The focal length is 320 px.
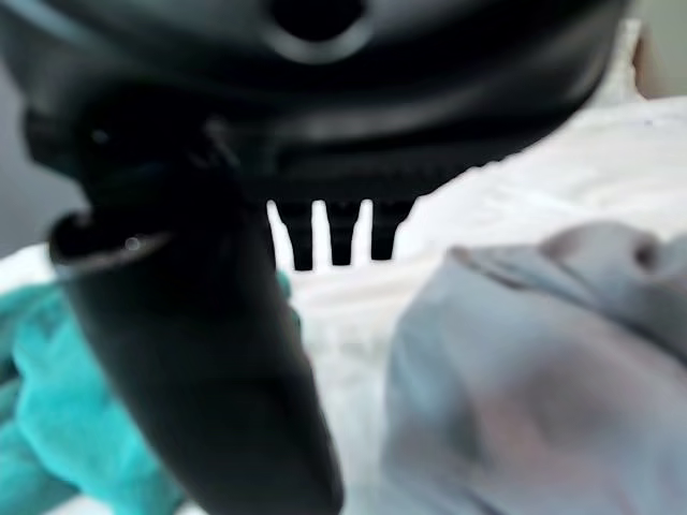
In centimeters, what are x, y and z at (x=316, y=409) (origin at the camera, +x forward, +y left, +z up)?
(8.0, 0.6, -3.5)

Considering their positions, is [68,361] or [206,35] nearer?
[206,35]

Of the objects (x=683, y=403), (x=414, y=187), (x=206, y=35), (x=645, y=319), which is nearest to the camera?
(x=206, y=35)

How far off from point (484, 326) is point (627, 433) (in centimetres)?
6.7

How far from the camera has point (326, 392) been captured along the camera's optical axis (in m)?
0.17

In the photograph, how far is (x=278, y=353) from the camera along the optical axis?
0.07 m

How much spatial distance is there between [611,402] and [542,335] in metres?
0.04

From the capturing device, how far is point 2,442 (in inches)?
6.16

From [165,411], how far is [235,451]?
0.68 inches

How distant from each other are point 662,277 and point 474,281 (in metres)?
0.09

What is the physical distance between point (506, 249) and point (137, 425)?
0.728ft

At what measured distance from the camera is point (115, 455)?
0.14m

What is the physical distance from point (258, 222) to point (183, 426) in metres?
0.04

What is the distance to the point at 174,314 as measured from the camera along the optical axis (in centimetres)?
5.7

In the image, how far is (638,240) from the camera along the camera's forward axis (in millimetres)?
193

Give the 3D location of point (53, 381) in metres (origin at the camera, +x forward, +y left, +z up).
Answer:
(0.161, 0.144, -0.056)

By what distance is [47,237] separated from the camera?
0.06 metres

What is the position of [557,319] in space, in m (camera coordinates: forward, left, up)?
(0.151, -0.100, -0.024)

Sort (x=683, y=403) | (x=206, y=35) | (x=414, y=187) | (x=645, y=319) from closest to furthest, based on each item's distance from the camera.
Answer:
(x=206, y=35) < (x=414, y=187) < (x=683, y=403) < (x=645, y=319)

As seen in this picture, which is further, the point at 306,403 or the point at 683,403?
the point at 683,403

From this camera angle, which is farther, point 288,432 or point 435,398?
point 435,398

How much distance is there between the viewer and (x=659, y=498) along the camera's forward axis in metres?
0.10

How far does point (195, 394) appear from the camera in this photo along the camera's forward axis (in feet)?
0.20
